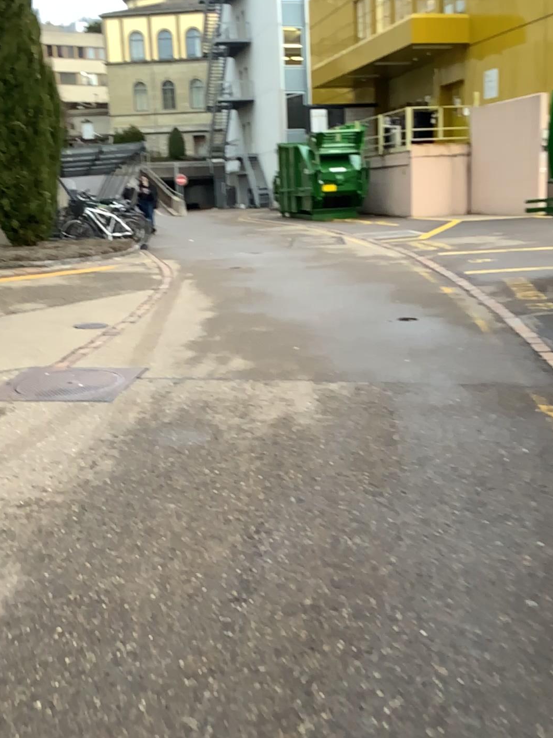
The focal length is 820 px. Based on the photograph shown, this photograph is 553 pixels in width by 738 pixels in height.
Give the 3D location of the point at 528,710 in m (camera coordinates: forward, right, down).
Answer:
(2.17, 0.66, 0.89)

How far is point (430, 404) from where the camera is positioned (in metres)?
4.73

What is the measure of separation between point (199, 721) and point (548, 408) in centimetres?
306

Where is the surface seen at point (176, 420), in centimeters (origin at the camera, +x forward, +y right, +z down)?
(453, -54, 28)

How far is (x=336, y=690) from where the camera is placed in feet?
7.43

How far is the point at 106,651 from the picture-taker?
246 centimetres

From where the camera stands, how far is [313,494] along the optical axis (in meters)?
3.55

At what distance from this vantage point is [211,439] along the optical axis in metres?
4.22

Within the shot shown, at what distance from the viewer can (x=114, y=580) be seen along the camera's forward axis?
9.37ft

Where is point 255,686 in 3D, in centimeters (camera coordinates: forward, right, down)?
(229, -6, 87)

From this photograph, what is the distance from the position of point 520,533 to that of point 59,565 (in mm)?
1714

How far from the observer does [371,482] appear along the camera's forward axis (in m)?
3.66

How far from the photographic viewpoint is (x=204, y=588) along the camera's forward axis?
9.16 feet

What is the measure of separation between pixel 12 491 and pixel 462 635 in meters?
2.07

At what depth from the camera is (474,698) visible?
7.30ft
